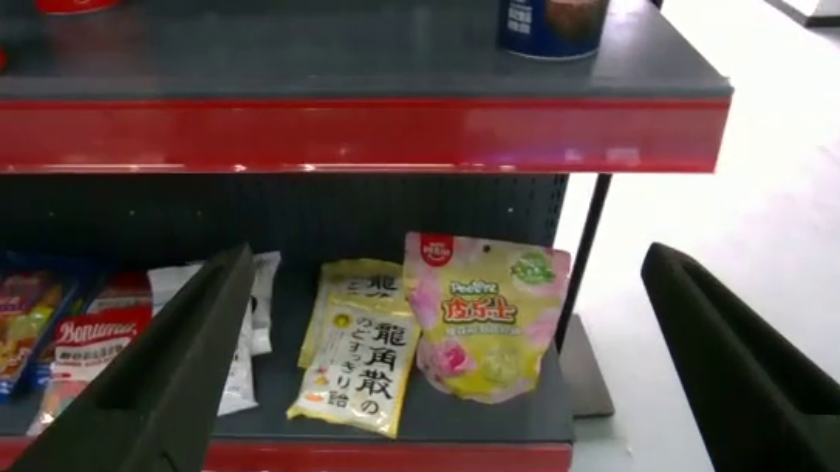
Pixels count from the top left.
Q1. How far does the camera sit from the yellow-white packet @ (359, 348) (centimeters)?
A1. 64.1 cm

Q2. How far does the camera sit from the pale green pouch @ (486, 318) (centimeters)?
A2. 54.7 cm

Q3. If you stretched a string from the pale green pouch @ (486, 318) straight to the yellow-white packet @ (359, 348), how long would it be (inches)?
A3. 7.1 in

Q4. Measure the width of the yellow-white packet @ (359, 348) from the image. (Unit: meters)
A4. 0.114 m

